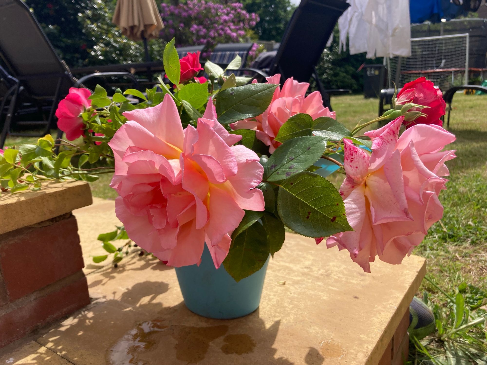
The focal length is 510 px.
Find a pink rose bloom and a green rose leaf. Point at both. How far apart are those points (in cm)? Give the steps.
Pink rose bloom: pixel (181, 183), depth: about 39.4 cm
Green rose leaf: pixel (311, 205), depth: about 42.3 cm
Gap across the image: about 10.5 cm
Depth gap = 42.3 - 39.4 = 2.9 cm
Distance = sqrt(gap across the image^2 + depth gap^2) = sqrt(10.5^2 + 2.9^2) = 10.9 cm
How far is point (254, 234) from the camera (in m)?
0.461
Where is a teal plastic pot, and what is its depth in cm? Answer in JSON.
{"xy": [219, 289], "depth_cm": 57.5}
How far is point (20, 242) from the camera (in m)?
0.565
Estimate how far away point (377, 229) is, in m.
0.413
